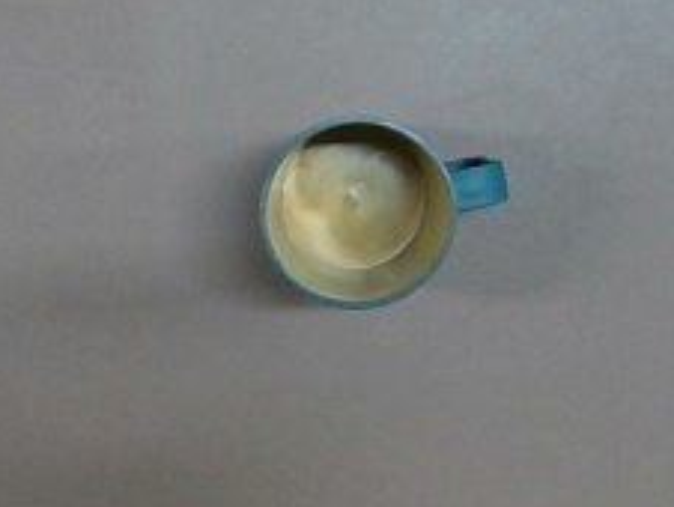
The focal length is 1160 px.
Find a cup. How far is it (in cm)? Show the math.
Location: (362, 204)
Edges: (291, 282), (425, 142)
Apparent span = sqrt((425 - 291)^2 + (282 - 142)^2) = 194 px
Real span: about 9.3 cm
Depth = focal length * real span / apparent span = 1160 * 9.3 / 194 = 55.6 cm
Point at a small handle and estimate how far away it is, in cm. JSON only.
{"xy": [481, 183], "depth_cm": 55.5}
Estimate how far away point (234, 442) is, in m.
0.62
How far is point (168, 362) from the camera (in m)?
0.61
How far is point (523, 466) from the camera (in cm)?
61.5
